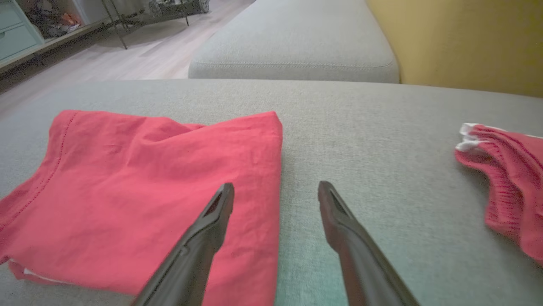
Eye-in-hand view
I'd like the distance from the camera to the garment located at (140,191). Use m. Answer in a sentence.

The distance from the camera to the garment located at (140,191) is 0.148m.

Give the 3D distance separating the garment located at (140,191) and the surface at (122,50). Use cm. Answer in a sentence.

The surface at (122,50) lies at a distance from the garment located at (140,191) of about 219.1cm.

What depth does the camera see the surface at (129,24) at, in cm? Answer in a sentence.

Seen from the camera, the surface at (129,24) lies at a depth of 224.9cm.

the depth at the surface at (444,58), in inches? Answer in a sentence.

The distance between the lens and the surface at (444,58) is 15.8in.

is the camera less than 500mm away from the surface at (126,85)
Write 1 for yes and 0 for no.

1

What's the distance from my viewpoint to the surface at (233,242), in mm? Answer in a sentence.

Seen from the camera, the surface at (233,242) lies at a depth of 126mm.

